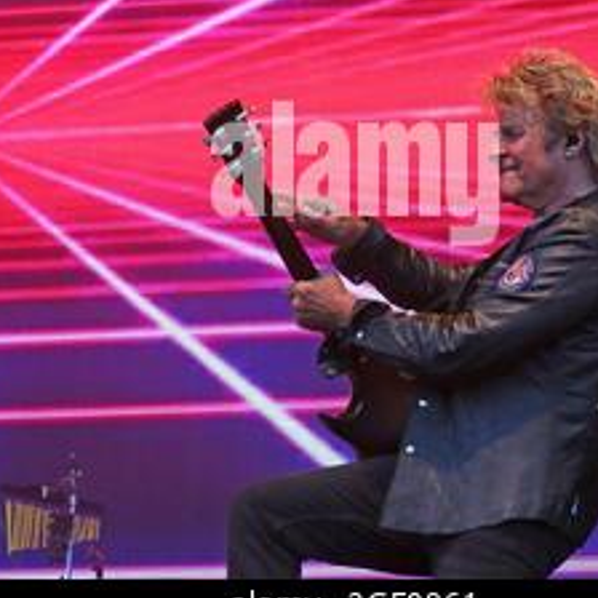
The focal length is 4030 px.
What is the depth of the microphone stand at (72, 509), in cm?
1129.7
